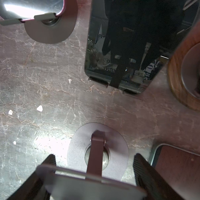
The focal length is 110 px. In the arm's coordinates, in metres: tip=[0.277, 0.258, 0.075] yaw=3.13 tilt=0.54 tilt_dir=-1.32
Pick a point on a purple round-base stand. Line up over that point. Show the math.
Purple round-base stand: pixel (78, 138)
Spot straight below the gripper: (97, 142)
Gap right in the picture ≈ -0.028 m
Gap up in the picture ≈ -0.001 m
Picture right, in the arm's axes = (cos(yaw), sin(yaw)) = (cos(3.13), sin(3.13)) = (-1.000, 0.012)
Picture up, in the arm's axes = (-sin(yaw), cos(yaw)) = (-0.012, -1.000)
Move = gap right · picture right + gap up · picture up = -0.028 · (-1.000, 0.012) + (-0.001) · (-0.012, -1.000) = (0.028, 0.001) m
Goal = tip + move = (0.277, 0.258) + (0.028, 0.001) = (0.305, 0.259) m
Distance to move = √(0.028² + 0.001²) = 0.028 m
Lined up before moving (within 0.02 m)? 0.028 ≥ 0.02, so no
